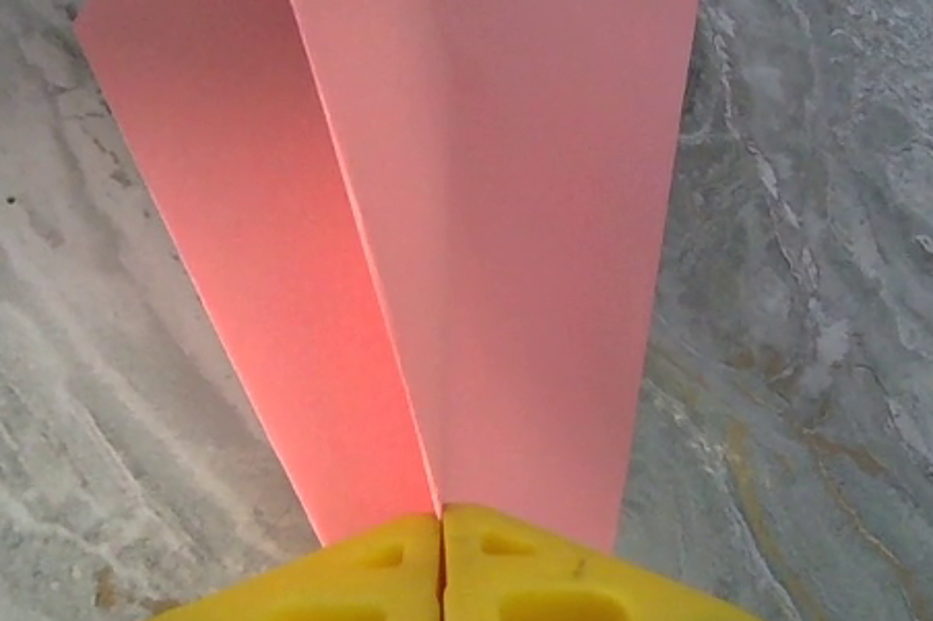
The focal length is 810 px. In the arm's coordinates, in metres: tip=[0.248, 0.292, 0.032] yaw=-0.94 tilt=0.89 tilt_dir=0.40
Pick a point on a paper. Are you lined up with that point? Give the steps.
Paper: pixel (415, 207)
Where the gripper would land if it went straight down: (410, 556)
Gap right in the image ≈ 0.001 m
Gap up in the image ≈ 0.050 m
Image right, in the arm's axes = (cos(yaw), sin(yaw)) = (cos(-0.94), sin(-0.94)) = (0.590, -0.808)
Image up, in the arm's axes = (-sin(yaw), cos(yaw)) = (0.808, 0.590)
Move = gap right * image right + gap up * image up = 0.001 * (0.590, -0.808) + 0.050 * (0.808, 0.590) = (0.041, 0.029) m
Target = tip + move = (0.248, 0.292) + (0.041, 0.029) = (0.289, 0.321) m
Distance to move = sqrt(0.041^2 + 0.029^2) = 0.050 m
Lined up (within 0.02 m)? 0.050 >= 0.02, so no
